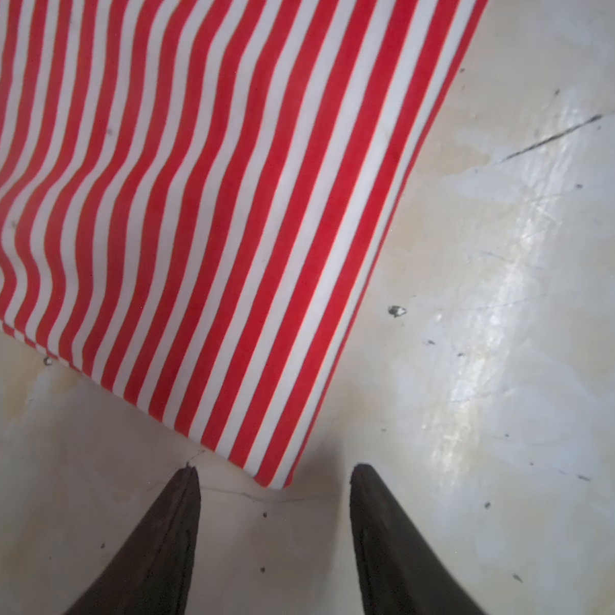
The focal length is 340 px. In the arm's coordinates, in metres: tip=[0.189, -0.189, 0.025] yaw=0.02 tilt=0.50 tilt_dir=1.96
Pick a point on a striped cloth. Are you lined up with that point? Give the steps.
Striped cloth: pixel (127, 173)
Where the gripper would land: (277, 465)
Offset right in the picture ≈ -0.049 m
Offset up in the picture ≈ 0.090 m
Picture right, in the arm's axes = (cos(yaw), sin(yaw)) = (cos(0.02), sin(0.02)) = (1.000, 0.020)
Picture up, in the arm's axes = (-sin(yaw), cos(yaw)) = (-0.020, 1.000)
Move = offset right · picture right + offset up · picture up = -0.049 · (1.000, 0.020) + 0.090 · (-0.020, 1.000) = (-0.051, 0.089) m
Goal = tip + move = (0.189, -0.189) + (-0.051, 0.089) = (0.138, -0.100) m
Length of the move = √((-0.051)² + 0.089²) = 0.103 m
Lined up (within 0.02 m)? 0.103 ≥ 0.02, so no
